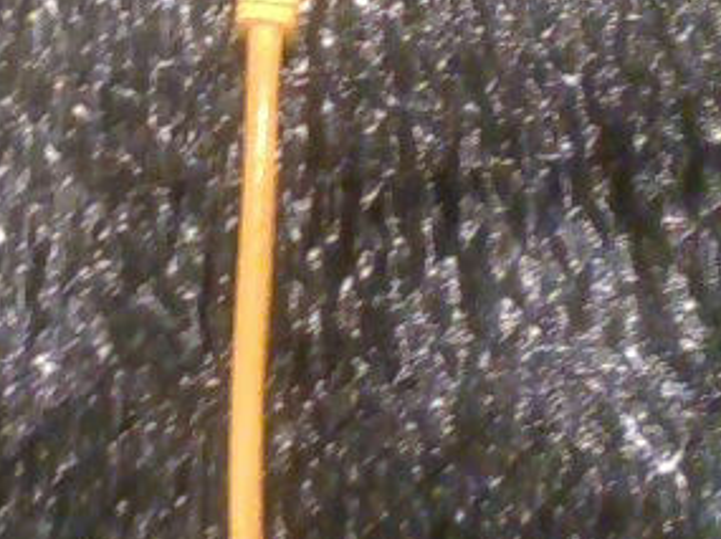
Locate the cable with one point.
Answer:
[259,426]

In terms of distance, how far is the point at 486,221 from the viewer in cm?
29.0

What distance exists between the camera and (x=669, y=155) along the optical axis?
29.3 cm

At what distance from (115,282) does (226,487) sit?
0.043m

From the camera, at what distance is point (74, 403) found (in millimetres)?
282

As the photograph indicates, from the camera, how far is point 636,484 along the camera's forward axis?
0.285 m

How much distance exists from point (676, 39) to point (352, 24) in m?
0.061

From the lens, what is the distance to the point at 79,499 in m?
0.280

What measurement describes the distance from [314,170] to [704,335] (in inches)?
3.03

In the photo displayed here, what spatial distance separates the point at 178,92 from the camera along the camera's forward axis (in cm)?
29.1

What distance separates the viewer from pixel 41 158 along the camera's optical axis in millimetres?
288

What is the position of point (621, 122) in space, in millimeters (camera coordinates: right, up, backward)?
(48, 27, -294)

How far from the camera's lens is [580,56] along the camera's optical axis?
0.296m

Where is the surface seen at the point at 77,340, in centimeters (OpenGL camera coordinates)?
(-5.3, -1.3, -28.4)

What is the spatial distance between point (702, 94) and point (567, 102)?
2.5 cm
